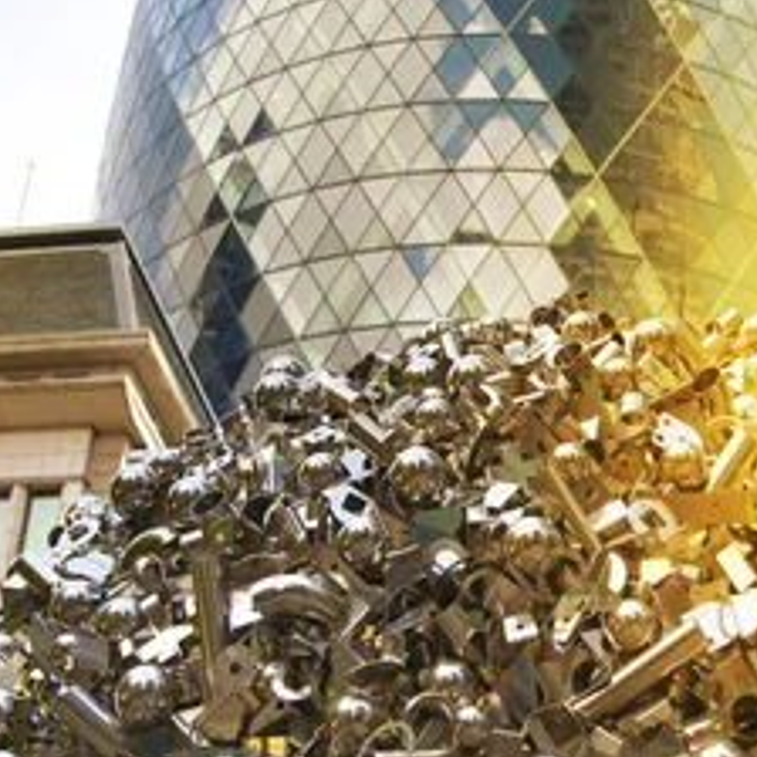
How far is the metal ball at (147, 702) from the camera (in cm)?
540.2
